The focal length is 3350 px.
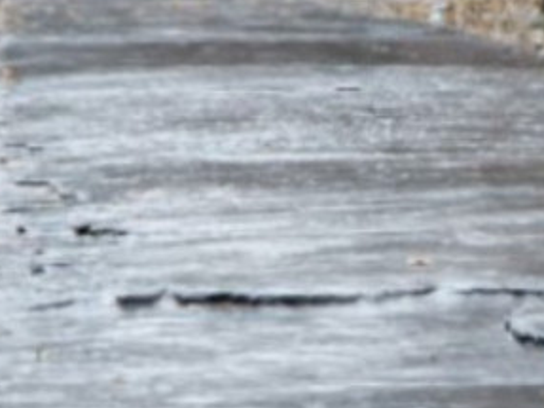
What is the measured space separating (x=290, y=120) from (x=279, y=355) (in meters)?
7.17

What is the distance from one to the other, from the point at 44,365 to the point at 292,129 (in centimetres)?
660

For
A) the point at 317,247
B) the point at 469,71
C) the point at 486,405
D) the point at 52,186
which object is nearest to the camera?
the point at 486,405

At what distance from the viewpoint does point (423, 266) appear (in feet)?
28.4

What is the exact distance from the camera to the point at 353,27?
25110 mm

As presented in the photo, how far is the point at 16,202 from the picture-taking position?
10.8 meters

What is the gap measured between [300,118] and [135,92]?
2.30m

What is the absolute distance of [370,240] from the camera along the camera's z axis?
9.30m

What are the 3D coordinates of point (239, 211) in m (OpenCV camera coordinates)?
(-0.10, 0.02, 10.25)

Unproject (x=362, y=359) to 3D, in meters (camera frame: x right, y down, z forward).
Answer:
(0.19, 0.33, 7.05)

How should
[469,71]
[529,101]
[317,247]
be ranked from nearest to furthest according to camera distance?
[317,247] → [529,101] → [469,71]

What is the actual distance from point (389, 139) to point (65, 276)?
4.48m

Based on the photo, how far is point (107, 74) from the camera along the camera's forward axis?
1820 cm

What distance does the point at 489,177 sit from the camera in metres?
11.3

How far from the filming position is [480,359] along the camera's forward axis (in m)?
7.03

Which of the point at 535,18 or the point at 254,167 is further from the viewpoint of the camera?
the point at 535,18

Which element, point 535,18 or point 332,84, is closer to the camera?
point 332,84

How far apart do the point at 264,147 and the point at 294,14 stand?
15.4m

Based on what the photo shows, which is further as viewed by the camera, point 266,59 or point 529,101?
point 266,59

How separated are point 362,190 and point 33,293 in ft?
8.69

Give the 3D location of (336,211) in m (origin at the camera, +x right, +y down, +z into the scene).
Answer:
(0.20, 0.02, 10.17)

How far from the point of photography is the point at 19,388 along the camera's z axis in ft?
22.4

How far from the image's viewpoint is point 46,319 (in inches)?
310
